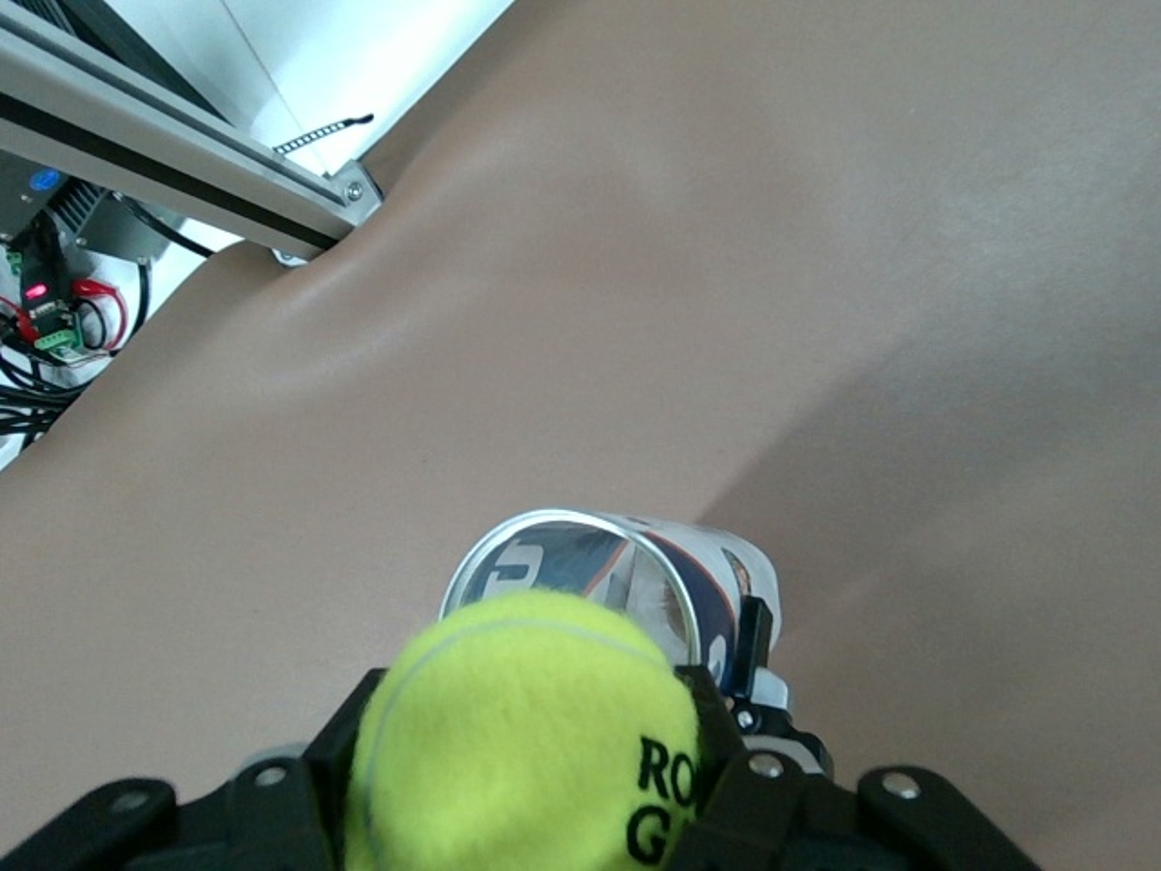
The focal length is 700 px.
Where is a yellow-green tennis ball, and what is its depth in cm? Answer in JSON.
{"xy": [530, 730], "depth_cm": 11.1}
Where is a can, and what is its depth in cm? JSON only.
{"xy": [679, 579], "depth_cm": 19.4}
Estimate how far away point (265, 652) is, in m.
0.453
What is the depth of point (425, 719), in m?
0.114
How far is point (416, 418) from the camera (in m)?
0.423
